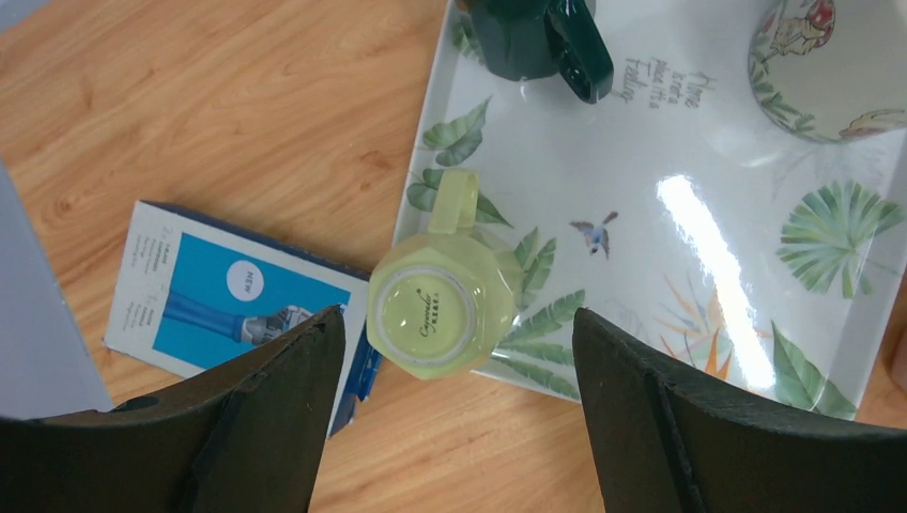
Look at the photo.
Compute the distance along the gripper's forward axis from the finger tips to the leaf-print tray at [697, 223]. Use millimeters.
About 126 millimeters.
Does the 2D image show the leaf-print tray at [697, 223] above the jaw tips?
Yes.
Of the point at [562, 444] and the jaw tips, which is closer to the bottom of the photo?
The point at [562, 444] is closer to the bottom edge than the jaw tips.
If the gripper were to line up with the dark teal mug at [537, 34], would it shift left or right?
Hmm, right.
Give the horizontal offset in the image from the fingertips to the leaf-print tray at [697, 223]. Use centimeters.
Looks like 15 centimeters right.
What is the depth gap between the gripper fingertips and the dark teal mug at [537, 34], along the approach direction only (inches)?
7 inches from the fingertips.
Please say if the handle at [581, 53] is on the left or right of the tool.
The answer is right.
